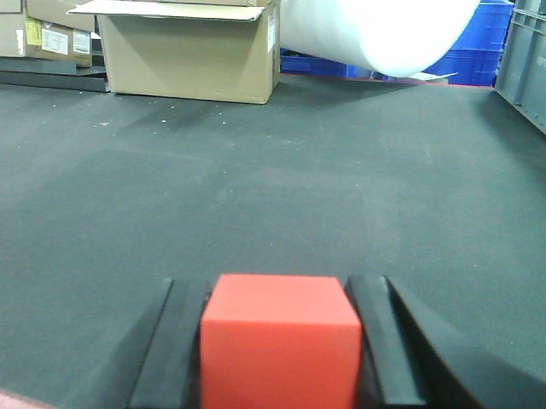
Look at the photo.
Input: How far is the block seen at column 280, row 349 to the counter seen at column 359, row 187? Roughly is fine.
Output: 25 inches
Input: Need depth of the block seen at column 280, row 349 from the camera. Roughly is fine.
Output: 3 inches
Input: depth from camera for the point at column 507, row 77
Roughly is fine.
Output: 43 inches
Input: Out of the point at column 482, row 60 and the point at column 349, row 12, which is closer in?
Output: The point at column 349, row 12
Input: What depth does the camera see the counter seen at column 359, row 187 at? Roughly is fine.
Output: 28 inches
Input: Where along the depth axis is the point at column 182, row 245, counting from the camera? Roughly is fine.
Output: 22 inches
